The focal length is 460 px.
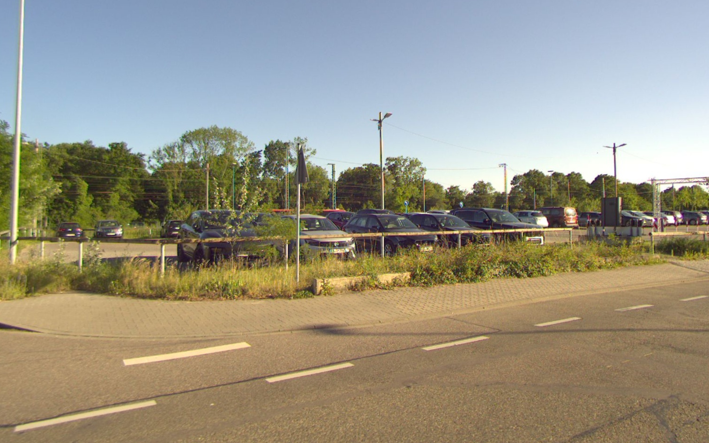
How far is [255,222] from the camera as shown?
10765 millimetres

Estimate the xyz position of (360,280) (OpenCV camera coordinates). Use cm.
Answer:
(11, 116, 949)

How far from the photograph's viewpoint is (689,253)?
15028 millimetres

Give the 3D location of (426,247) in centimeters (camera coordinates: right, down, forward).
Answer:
(198, 67, 1280)

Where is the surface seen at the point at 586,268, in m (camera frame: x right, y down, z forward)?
(5.85, 1.13, 11.84)

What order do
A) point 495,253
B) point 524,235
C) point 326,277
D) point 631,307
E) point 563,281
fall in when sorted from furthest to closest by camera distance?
point 524,235
point 495,253
point 563,281
point 326,277
point 631,307

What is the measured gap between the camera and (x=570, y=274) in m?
10.7

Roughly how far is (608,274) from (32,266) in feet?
42.8

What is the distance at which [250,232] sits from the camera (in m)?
11.4

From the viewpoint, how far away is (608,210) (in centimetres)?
2118

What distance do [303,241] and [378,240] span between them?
126 inches

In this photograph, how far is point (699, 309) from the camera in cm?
689

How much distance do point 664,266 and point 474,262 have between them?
19.2ft

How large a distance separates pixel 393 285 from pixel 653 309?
4356 millimetres

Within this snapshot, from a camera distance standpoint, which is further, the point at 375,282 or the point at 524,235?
the point at 524,235

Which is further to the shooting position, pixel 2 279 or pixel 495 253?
pixel 495 253

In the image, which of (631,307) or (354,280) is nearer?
(631,307)

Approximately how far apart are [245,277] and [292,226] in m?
1.43

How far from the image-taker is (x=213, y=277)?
9379 millimetres

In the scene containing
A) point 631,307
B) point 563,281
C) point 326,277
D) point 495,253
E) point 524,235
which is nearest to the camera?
point 631,307

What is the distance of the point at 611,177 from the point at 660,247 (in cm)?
3664

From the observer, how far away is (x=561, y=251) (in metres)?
12.5

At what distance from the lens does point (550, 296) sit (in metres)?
8.26
